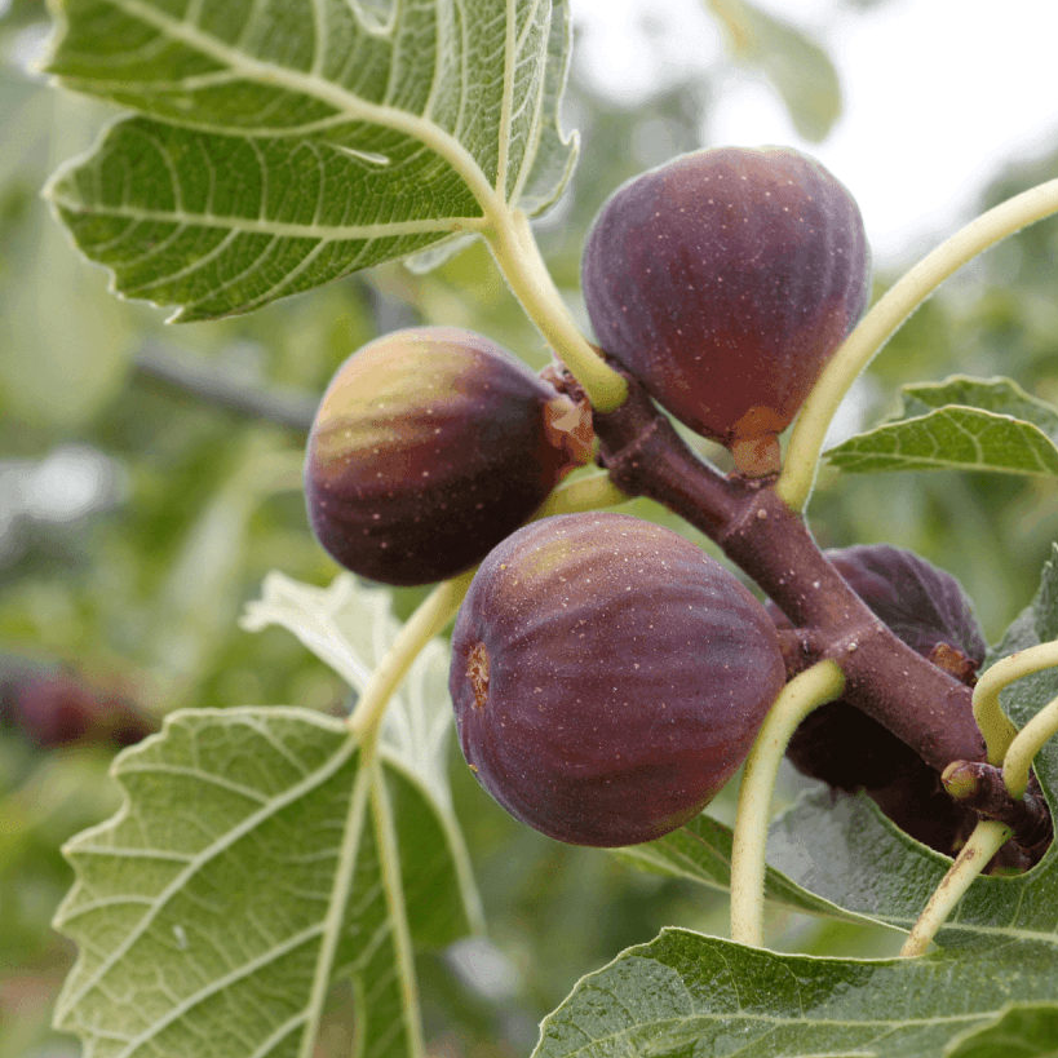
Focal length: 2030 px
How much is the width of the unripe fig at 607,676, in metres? 0.044 m
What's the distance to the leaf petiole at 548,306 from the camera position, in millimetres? 286 mm
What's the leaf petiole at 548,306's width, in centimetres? 0.5 cm
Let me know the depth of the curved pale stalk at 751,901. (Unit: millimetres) 260 mm
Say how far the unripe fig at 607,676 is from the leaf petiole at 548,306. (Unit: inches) 2.2 in
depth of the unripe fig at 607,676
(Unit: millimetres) 263 mm
